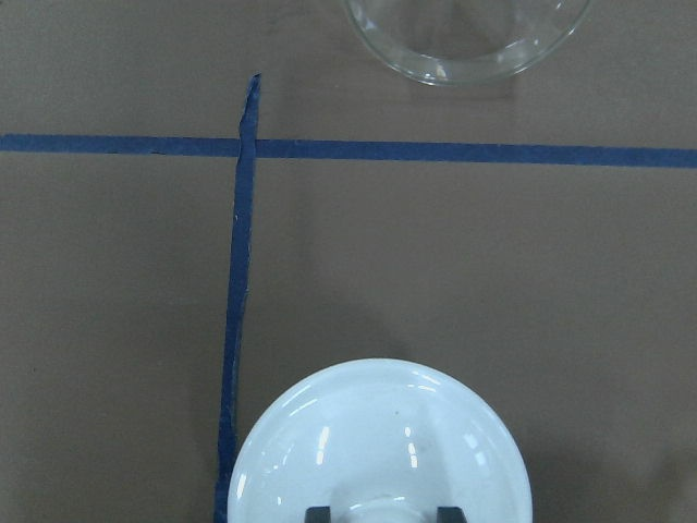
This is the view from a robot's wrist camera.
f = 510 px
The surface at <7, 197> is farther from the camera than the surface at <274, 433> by 5.6 centimeters.
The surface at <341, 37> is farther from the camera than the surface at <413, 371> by 6.1 centimeters.
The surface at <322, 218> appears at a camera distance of 25.4 centimeters.
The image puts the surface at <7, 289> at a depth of 25.7 centimeters.
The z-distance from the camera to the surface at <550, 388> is 23.9 centimeters.
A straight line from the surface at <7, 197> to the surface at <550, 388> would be 29.0 centimeters long.
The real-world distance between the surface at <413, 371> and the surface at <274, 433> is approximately 6.2 centimeters.
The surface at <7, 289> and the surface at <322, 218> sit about 16.5 centimeters from each other.
